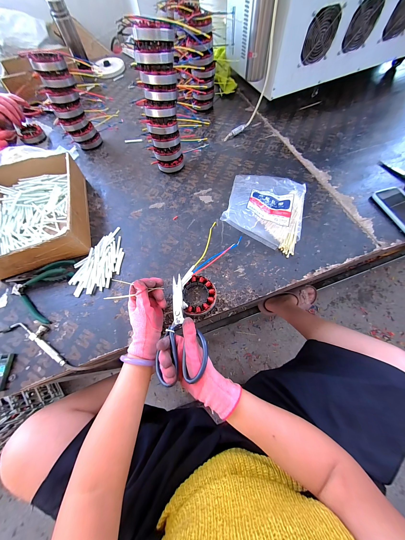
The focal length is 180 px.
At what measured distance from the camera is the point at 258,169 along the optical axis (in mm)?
590

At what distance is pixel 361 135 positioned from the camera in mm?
647

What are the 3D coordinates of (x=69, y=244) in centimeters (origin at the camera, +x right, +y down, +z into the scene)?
(-30.7, -5.9, 42.6)

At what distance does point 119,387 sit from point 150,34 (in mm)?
691

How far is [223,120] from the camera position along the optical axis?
71.9 centimetres

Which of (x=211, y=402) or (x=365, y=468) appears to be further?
(x=365, y=468)

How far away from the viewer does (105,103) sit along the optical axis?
0.79 m

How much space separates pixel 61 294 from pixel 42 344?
111mm

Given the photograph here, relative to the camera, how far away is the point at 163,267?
0.46 meters

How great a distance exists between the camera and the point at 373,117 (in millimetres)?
691

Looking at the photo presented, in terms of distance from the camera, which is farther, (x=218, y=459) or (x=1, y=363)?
(x=1, y=363)

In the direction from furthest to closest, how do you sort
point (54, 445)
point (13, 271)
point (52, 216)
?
point (52, 216) → point (13, 271) → point (54, 445)

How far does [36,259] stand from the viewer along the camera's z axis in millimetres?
441

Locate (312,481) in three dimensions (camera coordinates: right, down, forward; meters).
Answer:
(0.154, 0.296, 0.259)

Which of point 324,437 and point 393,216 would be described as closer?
point 324,437

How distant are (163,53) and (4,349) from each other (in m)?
0.72

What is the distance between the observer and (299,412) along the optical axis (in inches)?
15.61

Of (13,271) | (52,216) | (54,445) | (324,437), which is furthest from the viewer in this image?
(52,216)

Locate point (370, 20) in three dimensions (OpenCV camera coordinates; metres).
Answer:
(0.536, -0.795, 0.590)

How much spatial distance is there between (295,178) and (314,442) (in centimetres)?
61.9

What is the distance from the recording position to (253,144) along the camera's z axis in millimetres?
644

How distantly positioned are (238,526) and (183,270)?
1.272 ft

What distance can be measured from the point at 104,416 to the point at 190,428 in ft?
0.64
